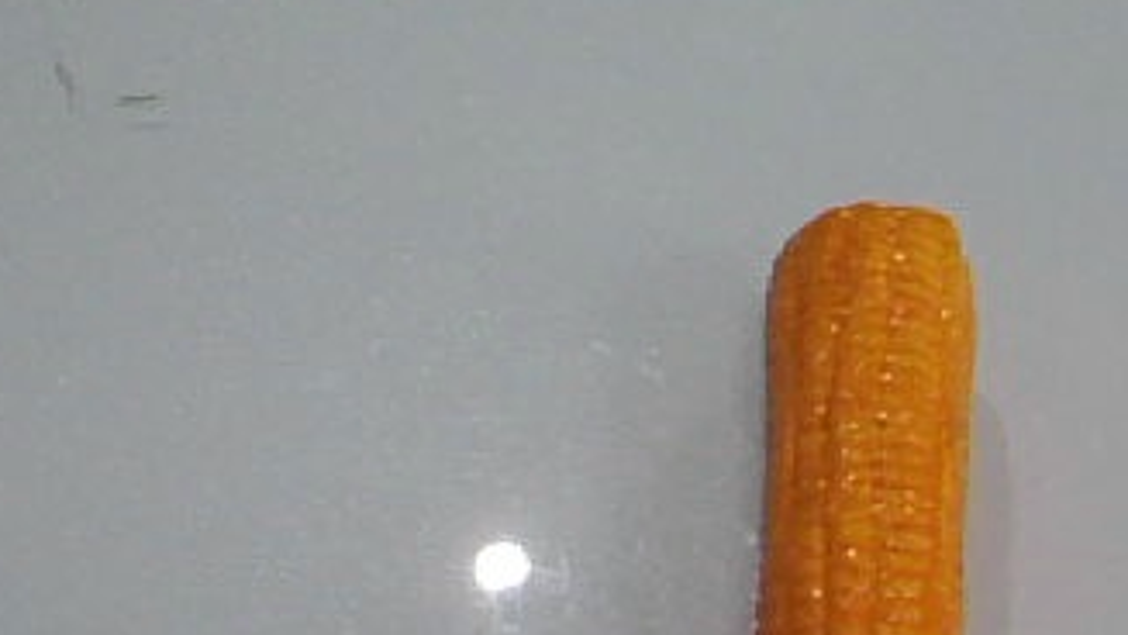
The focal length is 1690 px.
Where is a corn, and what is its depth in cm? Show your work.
Location: (867, 305)
Opposite edges: (767, 519), (960, 526)
Size in pixels = sqrt((960 - 767)^2 + (526 - 519)^2) = 193 px
True size: about 3.7 cm
Depth = focal length * true size / size in pixels = 1690 * 3.7 / 193 = 32.4 cm
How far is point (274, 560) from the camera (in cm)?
35.3
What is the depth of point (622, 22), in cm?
44.6
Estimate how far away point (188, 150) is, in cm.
42.0
